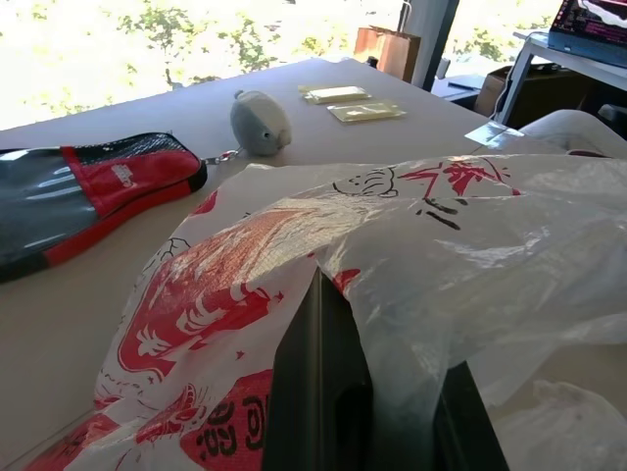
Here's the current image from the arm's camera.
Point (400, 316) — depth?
Approx. 6.7cm
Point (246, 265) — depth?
Approx. 12.9cm
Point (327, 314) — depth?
Approx. 6.8cm
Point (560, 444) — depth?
Approx. 24.6cm
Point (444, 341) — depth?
Approx. 6.5cm
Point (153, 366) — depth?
Approx. 15.6cm
